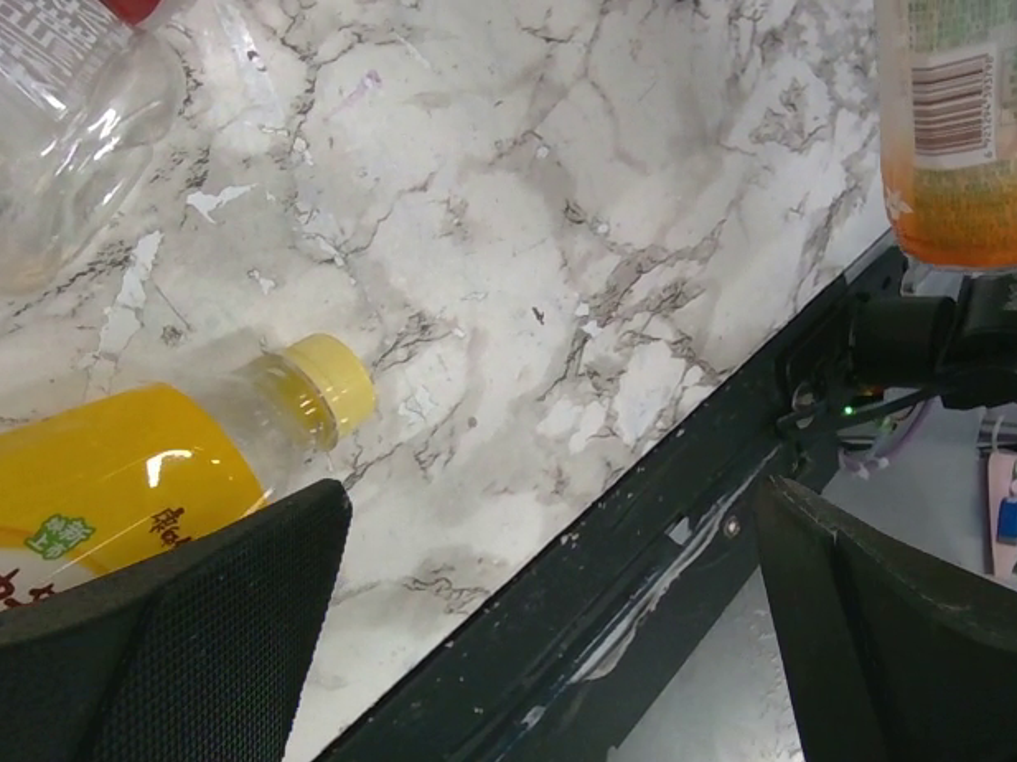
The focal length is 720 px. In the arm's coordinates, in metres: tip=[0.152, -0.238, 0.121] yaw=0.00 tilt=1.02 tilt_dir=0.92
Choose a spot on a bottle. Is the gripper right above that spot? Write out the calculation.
Bottle: at (107, 482)
Spot straight below the gripper: (355, 443)
Offset right in the image ~ -0.065 m
Offset up in the image ~ 0.003 m
Image right, in the arm's axes = (cos(yaw), sin(yaw)) = (cos(0.00), sin(0.00)) = (1.000, 0.000)
Image up, in the arm's axes = (-sin(yaw), cos(yaw)) = (0.000, 1.000)
Move = offset right * image right + offset up * image up = -0.065 * (1.000, 0.000) + 0.003 * (0.000, 1.000) = (-0.065, 0.003) m
Target = tip + move = (0.152, -0.238) + (-0.065, 0.003) = (0.087, -0.235) m
Distance to move = sqrt((-0.065)**2 + 0.003**2) = 0.065 m
Lined up (within 0.02 m)? 0.065 >= 0.02, so no
